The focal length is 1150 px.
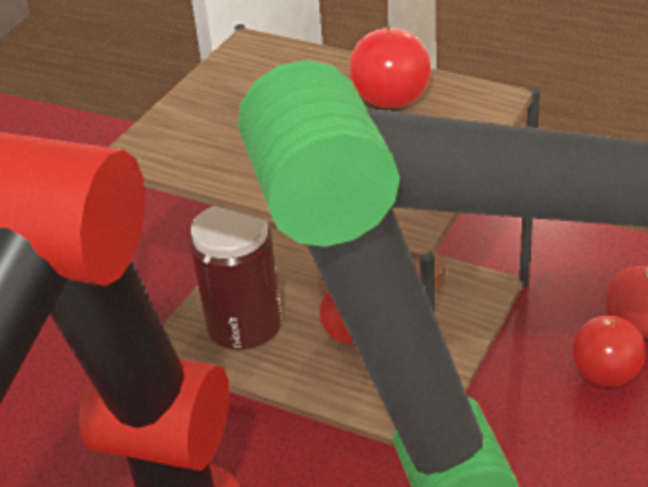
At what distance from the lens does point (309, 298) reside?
4.402 ft

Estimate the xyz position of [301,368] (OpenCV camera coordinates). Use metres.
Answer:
(-0.024, 0.135, 1.257)

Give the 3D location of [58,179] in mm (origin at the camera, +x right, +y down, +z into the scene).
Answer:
(-166, -40, 738)

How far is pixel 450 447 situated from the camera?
3.077ft

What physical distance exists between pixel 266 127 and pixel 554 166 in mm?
206

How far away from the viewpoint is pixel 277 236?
143.0 cm

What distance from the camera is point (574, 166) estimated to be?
80.0cm

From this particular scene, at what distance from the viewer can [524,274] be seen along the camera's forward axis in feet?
4.357

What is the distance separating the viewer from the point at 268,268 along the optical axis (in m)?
1.232

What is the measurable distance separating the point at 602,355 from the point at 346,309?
17.41 inches

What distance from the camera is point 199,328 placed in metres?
1.318

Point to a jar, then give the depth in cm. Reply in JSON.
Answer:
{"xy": [236, 277], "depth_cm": 121.1}

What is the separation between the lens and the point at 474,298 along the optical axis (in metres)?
1.321
